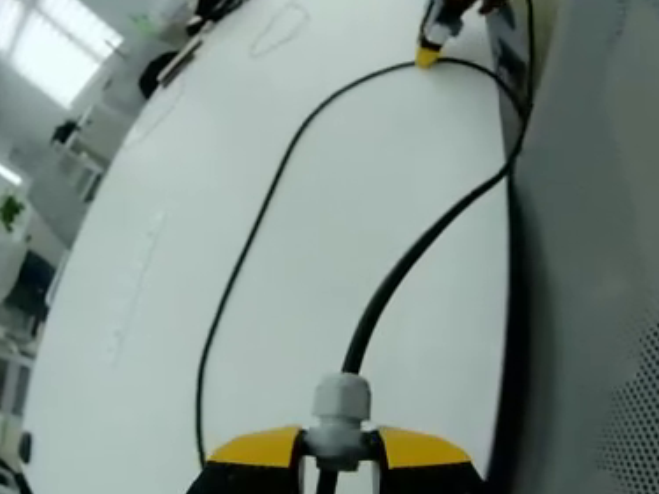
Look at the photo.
Now determine: the spot at pixel 127,454 or the spot at pixel 304,76, which is farther from the camera? Format: JSON
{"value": "spot at pixel 304,76"}

Is it the case that the spot at pixel 83,438 is closer to the camera than the spot at pixel 129,449? Format: JSON
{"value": false}

the depth at the white table at 348,188 in inches? Format: JSON
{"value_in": 16.1}

Tell me which of the spot at pixel 217,341 and the spot at pixel 90,69 is more distant from the lens. Format: JSON
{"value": "spot at pixel 90,69"}

I need the actual distance from the spot at pixel 217,341 to the white table at 348,188, not the on-screen one. Use inches. Format: JSON
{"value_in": 9.2}

Estimate how far from the lens the spot at pixel 271,7 is. Use inches. Format: JSON
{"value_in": 37.4}

